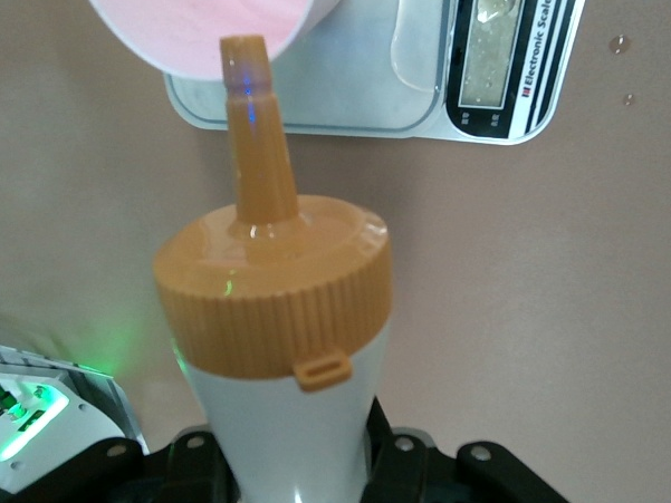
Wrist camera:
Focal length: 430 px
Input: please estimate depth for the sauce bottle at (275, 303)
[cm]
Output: About 8.8 centimetres.
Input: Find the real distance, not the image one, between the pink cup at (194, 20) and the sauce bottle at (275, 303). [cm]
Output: About 11.5 centimetres.
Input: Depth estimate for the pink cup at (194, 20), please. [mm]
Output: About 148 millimetres.
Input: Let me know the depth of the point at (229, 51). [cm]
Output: About 12.5 centimetres.
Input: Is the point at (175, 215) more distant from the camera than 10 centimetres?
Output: Yes.
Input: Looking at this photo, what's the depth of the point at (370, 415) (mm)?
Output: About 139 millimetres.
